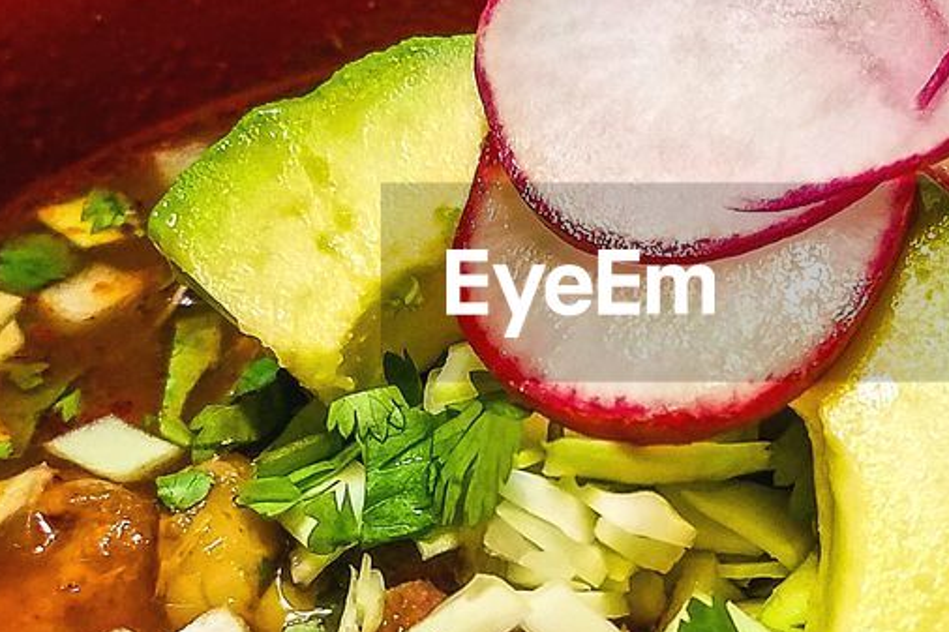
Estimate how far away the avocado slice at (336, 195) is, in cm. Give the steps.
Edges: (334, 73), (334, 397)
Real span ~ 2.5 cm
Apparent span = 397 - 73 = 324 px
Focal length ~ 2110 px
Depth = focal length * real span / apparent span = 2110 * 2.5 / 324 = 16.3 cm
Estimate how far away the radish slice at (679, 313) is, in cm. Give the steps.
Edges: (444, 272), (873, 307)
Real span ~ 2.9 cm
Apparent span = sqrt((873 - 444)**2 + (307 - 272)**2) = 430 px
Depth = focal length * real span / apparent span = 2110 * 2.9 / 430 = 14.2 cm
